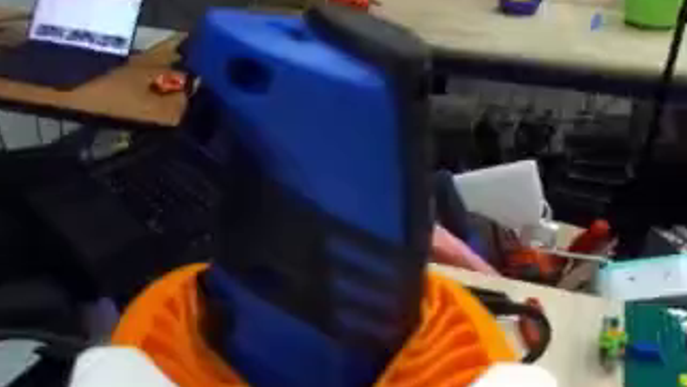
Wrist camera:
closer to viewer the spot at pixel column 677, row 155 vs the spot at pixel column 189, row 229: the spot at pixel column 189, row 229
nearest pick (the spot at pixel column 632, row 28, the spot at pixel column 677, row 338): the spot at pixel column 677, row 338
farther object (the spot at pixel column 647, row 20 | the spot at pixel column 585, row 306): the spot at pixel column 647, row 20
